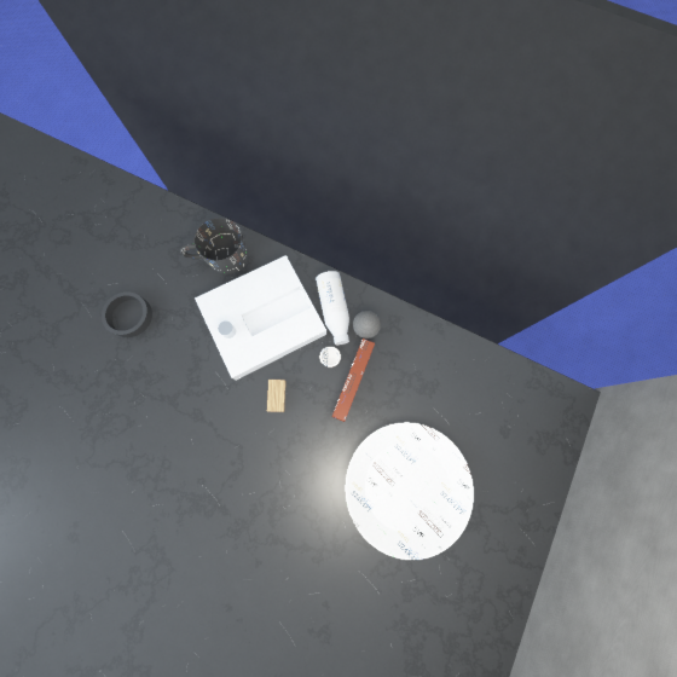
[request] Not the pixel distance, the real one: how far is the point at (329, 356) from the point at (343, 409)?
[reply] roughly 11.9 cm
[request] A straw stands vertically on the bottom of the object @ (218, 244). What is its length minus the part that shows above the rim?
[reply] roughly 7.4 cm
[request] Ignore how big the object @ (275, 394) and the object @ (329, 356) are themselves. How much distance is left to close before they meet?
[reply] roughly 8.1 cm
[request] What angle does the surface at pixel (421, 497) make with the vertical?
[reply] roughly 90 deg
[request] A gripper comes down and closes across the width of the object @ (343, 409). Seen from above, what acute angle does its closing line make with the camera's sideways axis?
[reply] roughly 19 deg
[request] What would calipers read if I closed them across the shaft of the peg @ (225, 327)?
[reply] roughly 2.9 cm
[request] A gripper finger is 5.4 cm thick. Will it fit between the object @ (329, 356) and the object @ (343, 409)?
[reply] no
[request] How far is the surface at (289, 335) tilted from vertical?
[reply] roughly 90 deg
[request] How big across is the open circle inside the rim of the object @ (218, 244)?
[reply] roughly 9.3 cm
